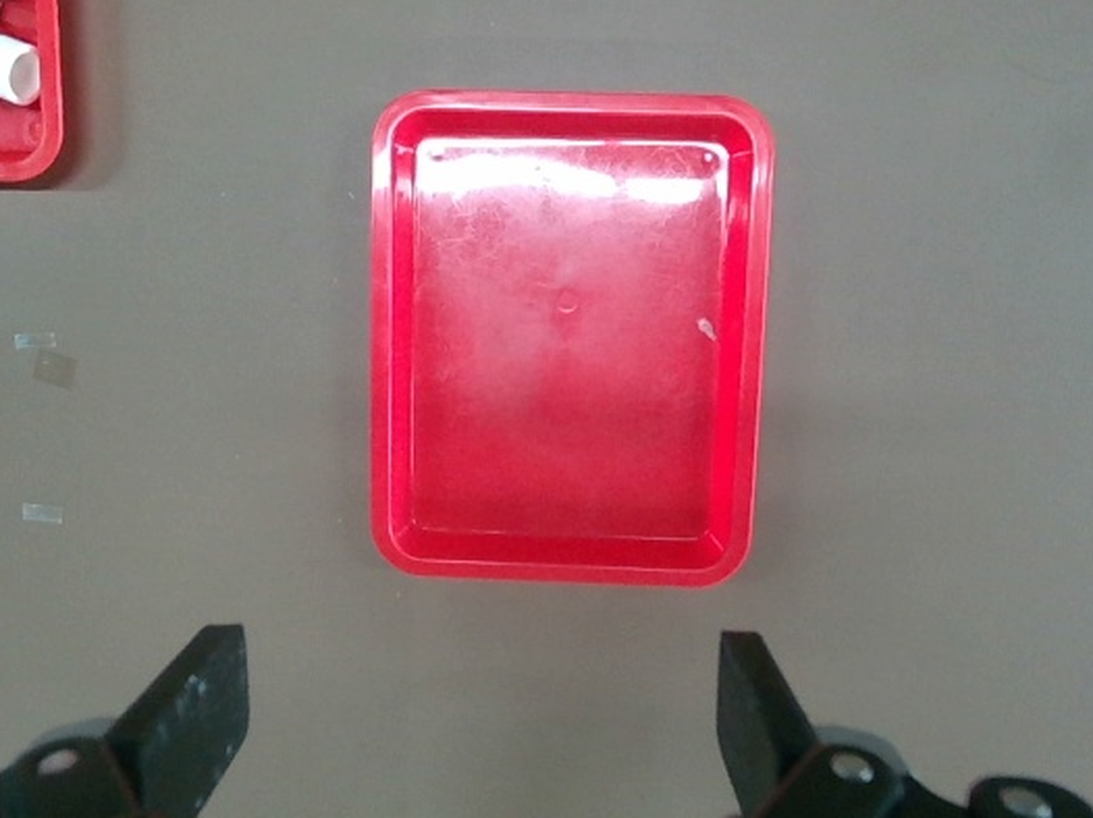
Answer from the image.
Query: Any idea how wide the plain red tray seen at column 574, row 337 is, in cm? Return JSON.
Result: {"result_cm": 26.6}
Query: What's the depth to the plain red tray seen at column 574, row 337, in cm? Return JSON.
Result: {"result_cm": 57.2}
